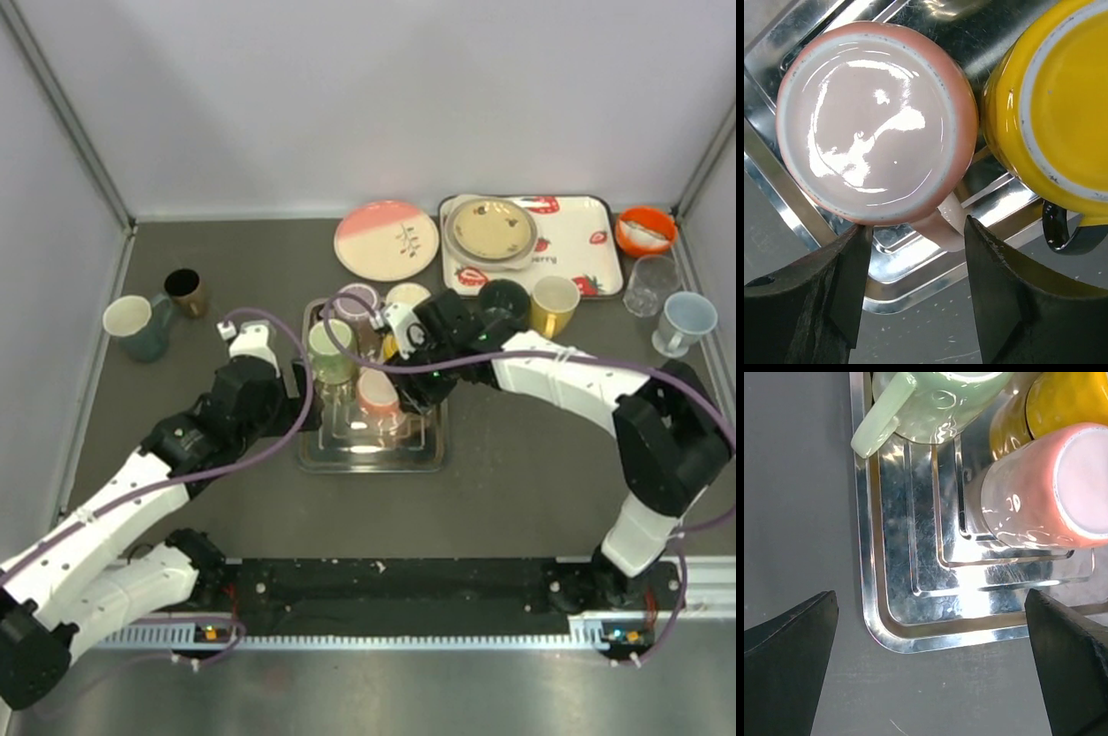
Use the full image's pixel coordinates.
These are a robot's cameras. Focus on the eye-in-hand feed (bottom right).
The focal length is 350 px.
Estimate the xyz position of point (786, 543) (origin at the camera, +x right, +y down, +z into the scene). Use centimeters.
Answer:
(-10.4, -0.8, 25.8)

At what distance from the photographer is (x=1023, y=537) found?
0.857ft

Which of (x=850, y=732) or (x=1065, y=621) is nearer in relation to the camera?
(x=1065, y=621)

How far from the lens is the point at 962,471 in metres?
0.291

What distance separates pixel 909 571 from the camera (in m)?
0.280

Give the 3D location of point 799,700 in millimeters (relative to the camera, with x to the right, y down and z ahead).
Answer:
(-40, 46, 108)

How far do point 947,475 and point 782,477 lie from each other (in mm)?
129

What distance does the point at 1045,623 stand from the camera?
12.2cm

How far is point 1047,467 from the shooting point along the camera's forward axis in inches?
8.45

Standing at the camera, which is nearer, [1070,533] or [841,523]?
[1070,533]

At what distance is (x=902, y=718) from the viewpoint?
0.281m

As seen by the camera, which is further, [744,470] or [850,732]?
[850,732]

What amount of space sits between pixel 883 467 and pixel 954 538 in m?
0.082

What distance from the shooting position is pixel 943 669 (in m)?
0.289

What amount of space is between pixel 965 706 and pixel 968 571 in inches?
4.55

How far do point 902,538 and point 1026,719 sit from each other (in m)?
0.198

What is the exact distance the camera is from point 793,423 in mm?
258
